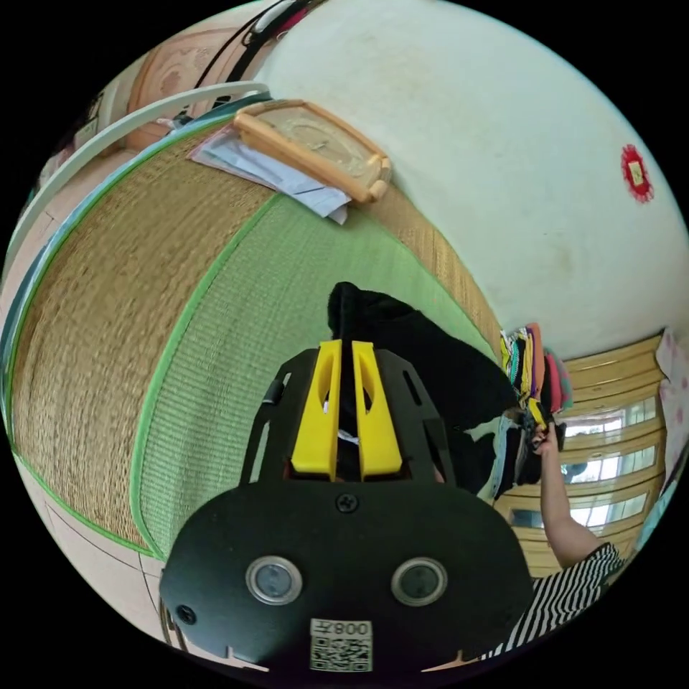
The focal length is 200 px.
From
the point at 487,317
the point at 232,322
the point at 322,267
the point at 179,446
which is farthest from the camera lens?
the point at 487,317

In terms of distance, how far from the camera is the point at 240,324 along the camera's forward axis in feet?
0.80

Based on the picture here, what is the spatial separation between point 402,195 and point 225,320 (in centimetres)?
76.3

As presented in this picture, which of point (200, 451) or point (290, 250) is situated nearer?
point (200, 451)

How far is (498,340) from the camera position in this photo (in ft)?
3.35

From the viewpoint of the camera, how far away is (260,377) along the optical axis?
0.820 feet

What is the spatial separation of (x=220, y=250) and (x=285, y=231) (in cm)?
12.0

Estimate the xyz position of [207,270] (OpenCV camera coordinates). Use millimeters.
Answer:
(-192, -110, 224)

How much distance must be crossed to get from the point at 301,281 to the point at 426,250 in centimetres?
51.7

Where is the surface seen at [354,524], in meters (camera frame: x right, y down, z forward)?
(0.002, 0.046, 0.042)

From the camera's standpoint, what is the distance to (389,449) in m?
0.07

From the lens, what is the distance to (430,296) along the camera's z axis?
0.56m

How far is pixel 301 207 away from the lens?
0.34 meters

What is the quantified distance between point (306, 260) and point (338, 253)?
0.08m

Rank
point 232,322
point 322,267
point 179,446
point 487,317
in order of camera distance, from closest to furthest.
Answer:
1. point 179,446
2. point 232,322
3. point 322,267
4. point 487,317

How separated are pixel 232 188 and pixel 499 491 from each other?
1.50 m

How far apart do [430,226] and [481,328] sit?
0.51 meters

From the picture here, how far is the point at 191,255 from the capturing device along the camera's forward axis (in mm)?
212

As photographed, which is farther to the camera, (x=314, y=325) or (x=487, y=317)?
(x=487, y=317)

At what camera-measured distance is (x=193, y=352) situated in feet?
0.66

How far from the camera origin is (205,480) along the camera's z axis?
176 millimetres

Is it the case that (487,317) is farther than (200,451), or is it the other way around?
(487,317)

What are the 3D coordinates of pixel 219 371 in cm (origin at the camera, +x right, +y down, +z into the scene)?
(-15.7, 2.5, 21.9)
